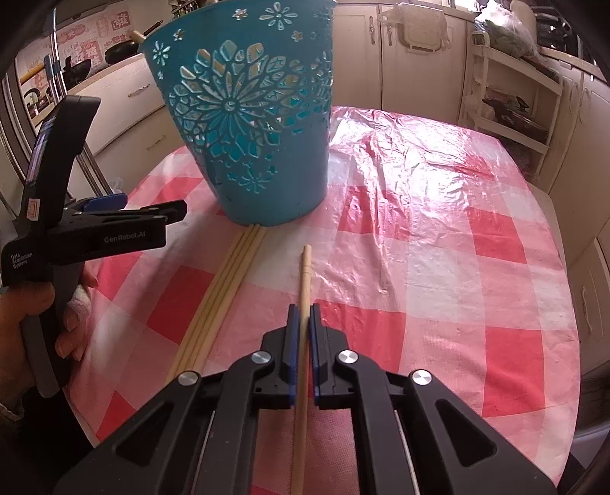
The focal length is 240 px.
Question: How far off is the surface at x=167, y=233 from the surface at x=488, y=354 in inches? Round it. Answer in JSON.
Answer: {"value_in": 10}

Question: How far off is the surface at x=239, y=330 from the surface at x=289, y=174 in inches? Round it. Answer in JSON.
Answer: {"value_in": 4}

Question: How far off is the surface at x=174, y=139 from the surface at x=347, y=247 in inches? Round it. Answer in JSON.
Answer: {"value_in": 56}

